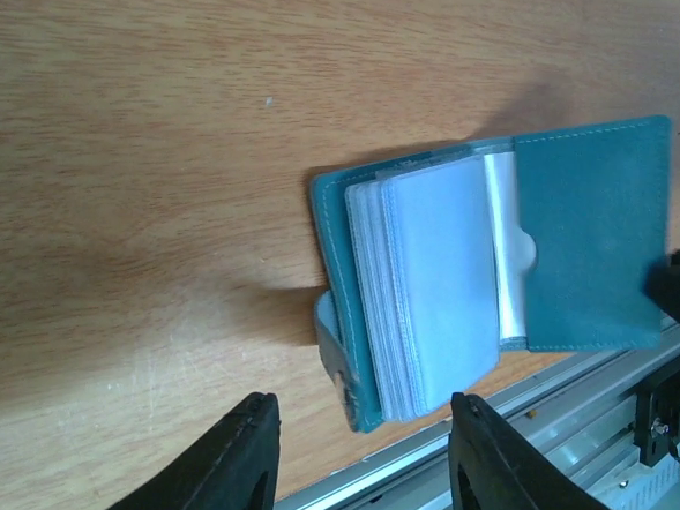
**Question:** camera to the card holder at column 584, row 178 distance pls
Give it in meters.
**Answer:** 0.184 meters

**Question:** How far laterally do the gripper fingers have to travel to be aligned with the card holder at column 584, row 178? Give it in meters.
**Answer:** 0.089 meters right

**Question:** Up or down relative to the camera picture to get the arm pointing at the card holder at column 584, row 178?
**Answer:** up

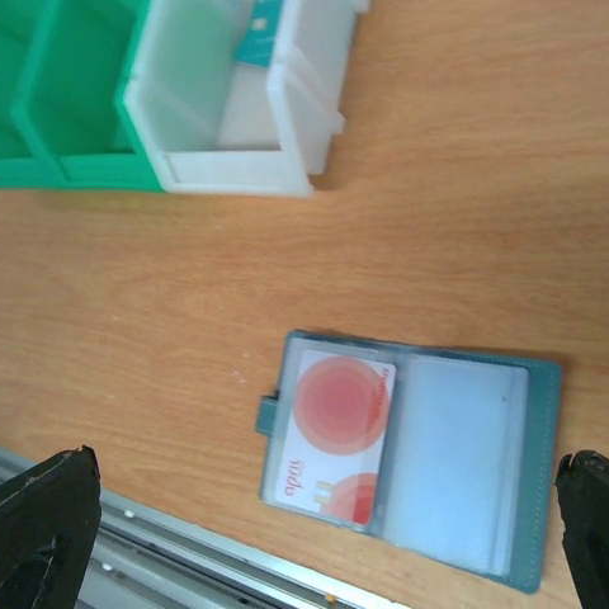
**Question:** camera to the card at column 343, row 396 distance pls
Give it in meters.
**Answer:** 0.273 meters

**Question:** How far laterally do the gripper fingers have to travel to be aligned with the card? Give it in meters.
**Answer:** 0.009 meters right

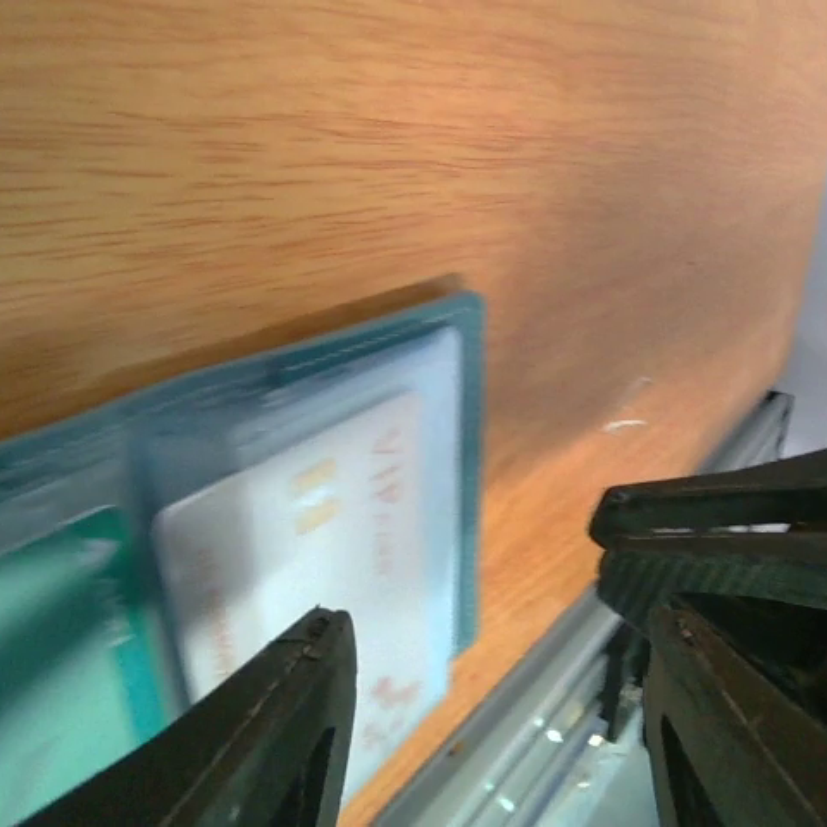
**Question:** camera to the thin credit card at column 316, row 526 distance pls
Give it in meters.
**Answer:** 0.115 meters

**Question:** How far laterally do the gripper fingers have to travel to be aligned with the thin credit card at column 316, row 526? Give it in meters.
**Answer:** 0.032 meters left

